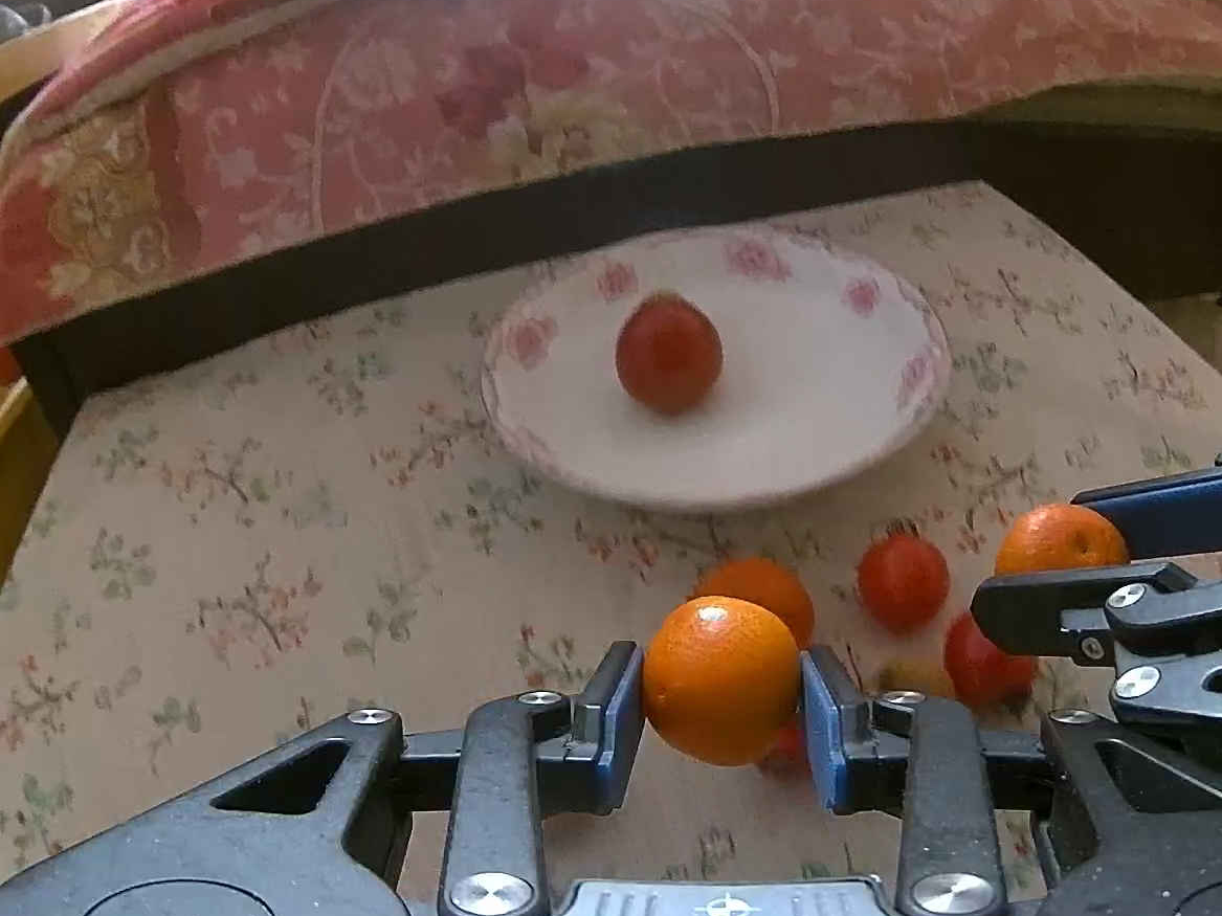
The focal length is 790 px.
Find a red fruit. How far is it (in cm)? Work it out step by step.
Location: (902, 580)
Endpoints: (869, 616), (937, 548)
Apparent size = √((937 − 869)² + (616 − 548)²) = 96 px
True size ≈ 2.9 cm
Distance = focal length × true size / apparent size = 790 × 2.9 / 96 = 23.9 cm
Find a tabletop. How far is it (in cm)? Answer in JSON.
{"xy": [237, 508], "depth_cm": 28.5}
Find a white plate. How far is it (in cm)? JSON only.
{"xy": [813, 445], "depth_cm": 29.4}
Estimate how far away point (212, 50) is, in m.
0.29
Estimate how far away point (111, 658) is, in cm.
22.6
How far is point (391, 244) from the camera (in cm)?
37.2
